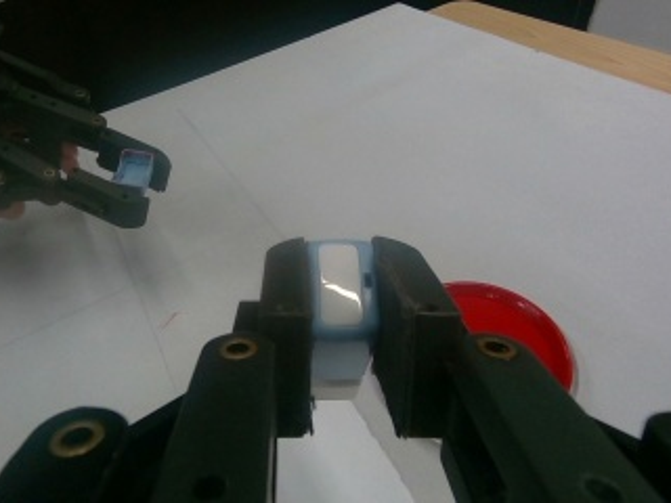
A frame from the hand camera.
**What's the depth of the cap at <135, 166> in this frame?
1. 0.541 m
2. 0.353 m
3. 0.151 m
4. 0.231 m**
4

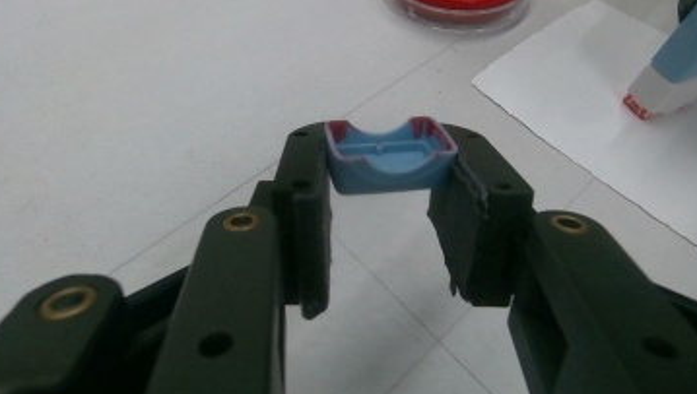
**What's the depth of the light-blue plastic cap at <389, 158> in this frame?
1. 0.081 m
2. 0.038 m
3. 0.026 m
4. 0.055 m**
1

